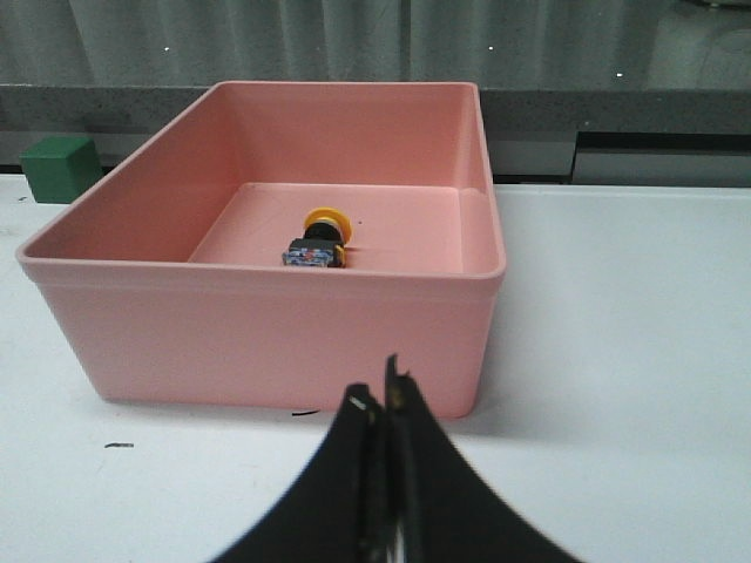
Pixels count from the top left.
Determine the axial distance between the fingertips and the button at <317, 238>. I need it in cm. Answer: 31.6 cm
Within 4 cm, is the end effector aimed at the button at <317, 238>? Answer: no
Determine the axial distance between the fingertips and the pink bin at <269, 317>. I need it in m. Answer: 0.157 m
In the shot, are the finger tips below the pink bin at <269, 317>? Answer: yes
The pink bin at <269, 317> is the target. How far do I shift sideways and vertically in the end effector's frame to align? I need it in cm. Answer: left: 5.4 cm; down: 5.1 cm
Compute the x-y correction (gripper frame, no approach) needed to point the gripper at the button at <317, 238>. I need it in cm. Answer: left: 4.6 cm; down: 6.1 cm
